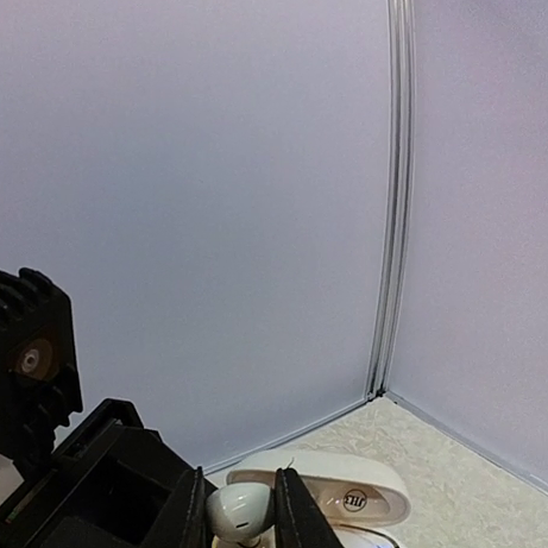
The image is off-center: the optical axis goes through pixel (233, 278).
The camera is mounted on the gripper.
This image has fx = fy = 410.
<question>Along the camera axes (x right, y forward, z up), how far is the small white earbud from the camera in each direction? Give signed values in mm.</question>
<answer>(2, 88, -56)</answer>
